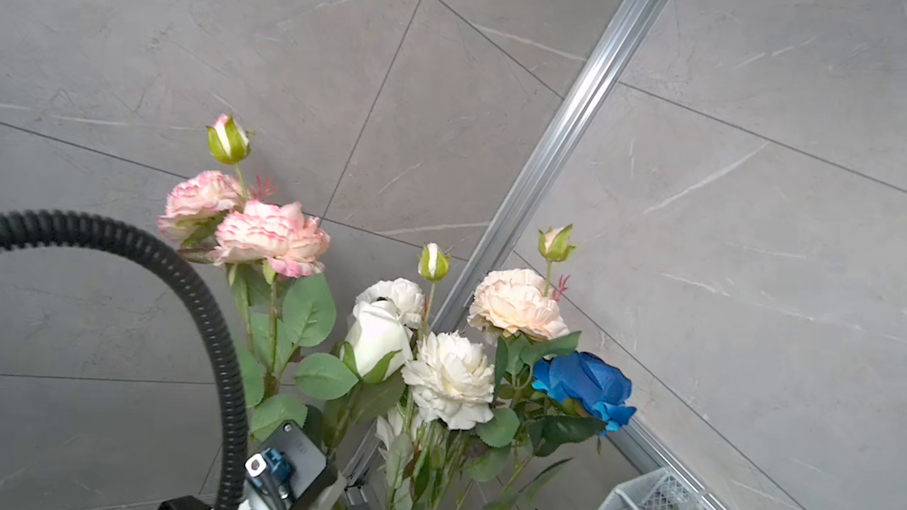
The real width of the white bloom near 449,376 is roughly 63 millimeters.
The white bloom near 449,376 has a depth from the camera of 322 millimeters.
As the crow flies, the white bloom near 449,376 to the deep blue rose near 580,376 is 101 millimeters.
The camera is separated from the deep blue rose near 580,376 by 339 millimeters.
